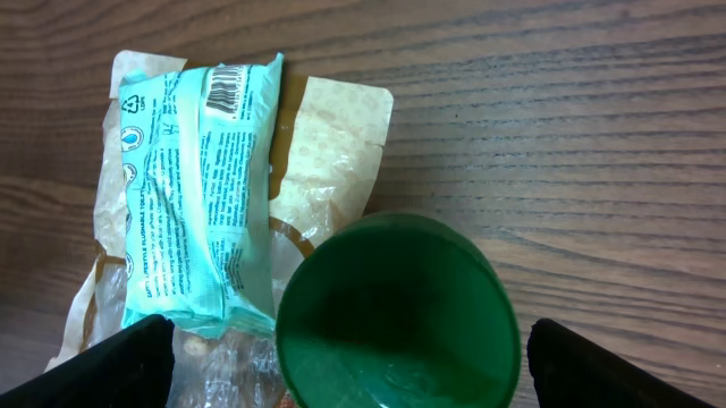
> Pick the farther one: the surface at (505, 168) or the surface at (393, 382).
the surface at (505, 168)
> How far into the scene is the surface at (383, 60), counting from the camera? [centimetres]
approximately 17.9 centimetres
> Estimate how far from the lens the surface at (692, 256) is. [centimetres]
approximately 15.8 centimetres
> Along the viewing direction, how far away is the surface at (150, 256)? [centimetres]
approximately 14.7 centimetres
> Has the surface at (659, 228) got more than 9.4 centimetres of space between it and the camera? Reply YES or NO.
YES
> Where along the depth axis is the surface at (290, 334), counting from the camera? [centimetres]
approximately 10.1 centimetres
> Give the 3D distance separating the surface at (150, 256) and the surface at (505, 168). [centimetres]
approximately 15.8 centimetres
